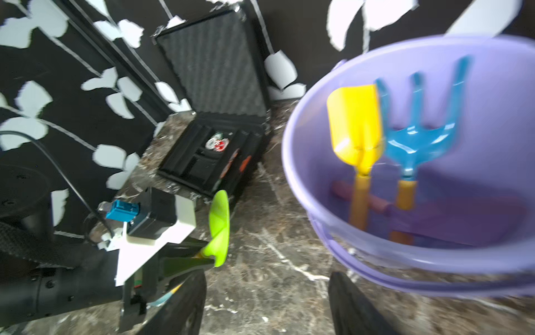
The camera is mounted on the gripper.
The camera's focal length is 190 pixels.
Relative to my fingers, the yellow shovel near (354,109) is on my right.
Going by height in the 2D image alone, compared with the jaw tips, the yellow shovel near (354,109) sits higher.
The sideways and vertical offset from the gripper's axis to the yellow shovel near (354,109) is 103mm to the right and 51mm up.
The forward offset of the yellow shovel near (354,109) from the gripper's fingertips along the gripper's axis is 167mm.
